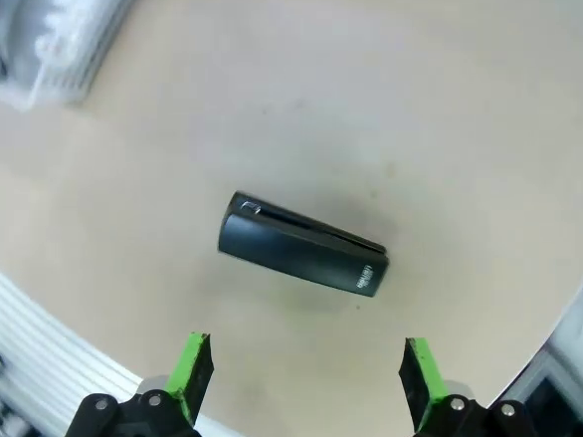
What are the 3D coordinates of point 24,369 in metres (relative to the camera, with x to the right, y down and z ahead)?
(-0.518, 0.288, 0.511)

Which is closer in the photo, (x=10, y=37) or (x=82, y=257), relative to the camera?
(x=10, y=37)

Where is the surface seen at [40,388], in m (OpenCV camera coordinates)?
(-0.488, 0.326, 0.517)

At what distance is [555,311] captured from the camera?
260 millimetres

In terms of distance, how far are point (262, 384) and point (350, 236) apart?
0.16 m

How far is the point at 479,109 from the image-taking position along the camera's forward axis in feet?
0.77

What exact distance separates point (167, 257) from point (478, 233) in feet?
0.82

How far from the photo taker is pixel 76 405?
51.4cm

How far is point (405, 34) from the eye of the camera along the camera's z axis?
0.23 m

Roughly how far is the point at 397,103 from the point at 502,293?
0.18m

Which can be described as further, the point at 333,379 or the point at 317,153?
the point at 333,379

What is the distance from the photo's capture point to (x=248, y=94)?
9.79 inches

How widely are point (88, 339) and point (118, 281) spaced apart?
8.8 centimetres

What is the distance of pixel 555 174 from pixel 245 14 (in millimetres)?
276

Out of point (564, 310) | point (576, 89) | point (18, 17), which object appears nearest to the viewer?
point (18, 17)

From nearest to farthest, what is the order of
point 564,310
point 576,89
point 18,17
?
point 18,17 → point 576,89 → point 564,310

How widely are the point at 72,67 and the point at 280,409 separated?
344mm

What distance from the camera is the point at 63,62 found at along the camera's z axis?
0.679 feet

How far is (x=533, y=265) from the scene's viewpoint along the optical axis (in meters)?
0.25

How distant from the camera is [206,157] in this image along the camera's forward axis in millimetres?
261

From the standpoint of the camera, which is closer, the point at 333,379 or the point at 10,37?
the point at 10,37

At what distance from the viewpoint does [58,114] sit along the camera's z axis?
264mm

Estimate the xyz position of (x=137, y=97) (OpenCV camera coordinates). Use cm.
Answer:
(-12.1, -9.7, 25.5)
